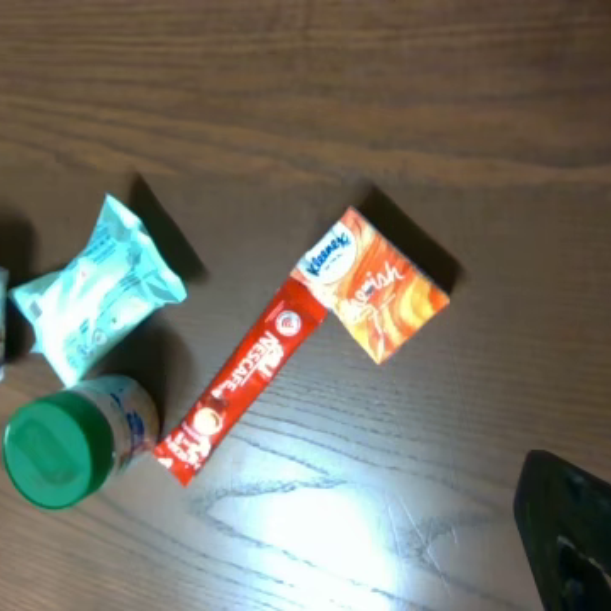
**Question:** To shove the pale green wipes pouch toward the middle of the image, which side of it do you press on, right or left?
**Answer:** left

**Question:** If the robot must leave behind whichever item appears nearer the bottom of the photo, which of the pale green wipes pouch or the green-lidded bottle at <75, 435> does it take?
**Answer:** the pale green wipes pouch

